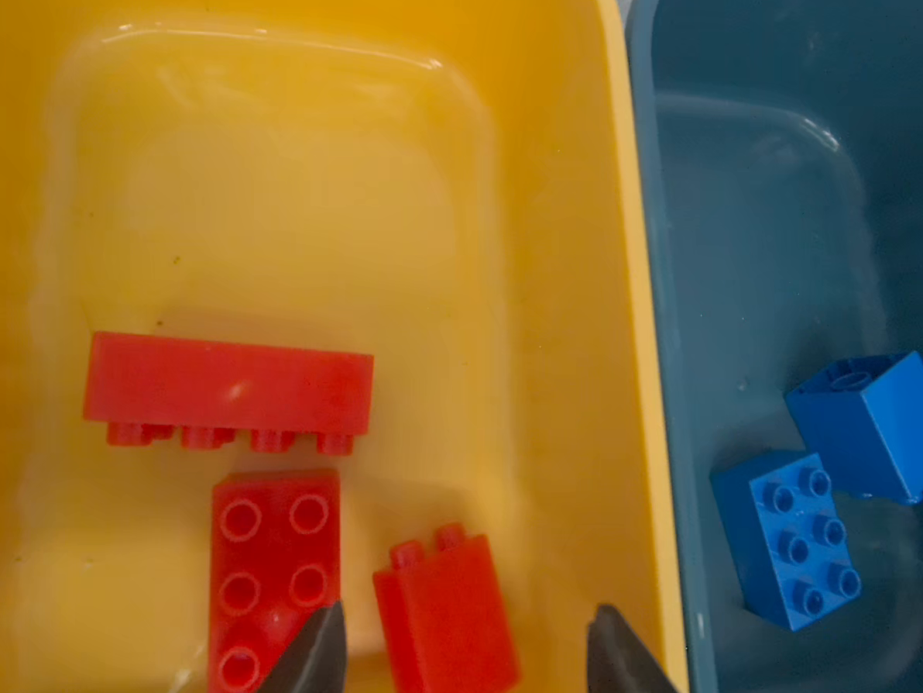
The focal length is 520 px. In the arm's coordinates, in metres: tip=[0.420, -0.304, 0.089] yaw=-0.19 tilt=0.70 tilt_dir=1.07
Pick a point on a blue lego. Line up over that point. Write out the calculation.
Blue lego: at (773, 495)
Going straight down, the gripper lands at: (411, 570)
Gap right in the picture ≈ 0.120 m
Gap up in the picture ≈ 0.016 m
Picture right, in the arm's axes = (cos(yaw), sin(yaw)) = (cos(-0.19), sin(-0.19)) = (0.982, -0.189)
Picture up, in the arm's axes = (-sin(yaw), cos(yaw)) = (0.189, 0.982)
Move = gap right × picture right + gap up × picture up = 0.120 × (0.982, -0.189) + 0.016 × (0.189, 0.982) = (0.121, -0.007) m
New position = tip + move = (0.420, -0.304) + (0.121, -0.007) = (0.541, -0.311) m
Length of the move = √(0.121² + (-0.007)²) = 0.121 m
Lined up before moving (within 0.02 m)? 0.121 ≥ 0.02, so no
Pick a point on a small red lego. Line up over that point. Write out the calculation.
Small red lego: at (448, 638)
Going straight down, the gripper lands at: (411, 570)
Gap right in the picture ≈ 0.010 m
Gap up in the picture ≈ -0.017 m
Picture right, in the arm's axes = (cos(yaw), sin(yaw)) = (cos(-0.19), sin(-0.19)) = (0.982, -0.189)
Picture up, in the arm's axes = (-sin(yaw), cos(yaw)) = (0.189, 0.982)
Move = gap right × picture right + gap up × picture up = 0.010 × (0.982, -0.189) + (-0.017) × (0.189, 0.982) = (0.007, -0.019) m
New position = tip + move = (0.420, -0.304) + (0.007, -0.019) = (0.427, -0.323) m
Length of the move = √(0.007² + (-0.019)²) = 0.02025 m
Lined up before moving (within 0.02 m)? 0.02025 ≥ 0.02, so no
